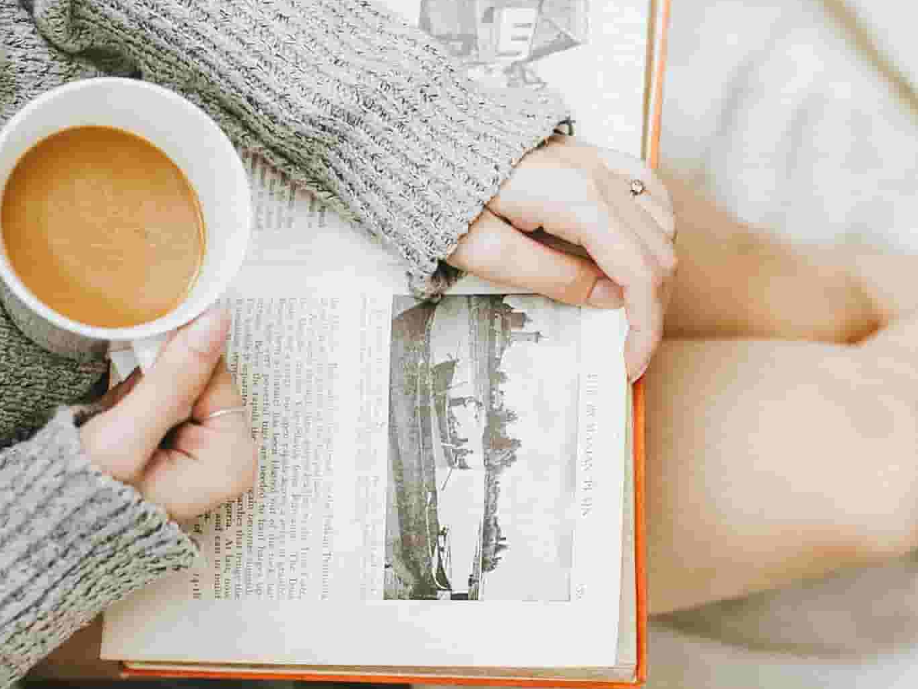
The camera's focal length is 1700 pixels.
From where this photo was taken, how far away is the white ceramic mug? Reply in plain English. Close to 23.7 in.
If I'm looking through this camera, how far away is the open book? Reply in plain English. I'd say 26.1 in.
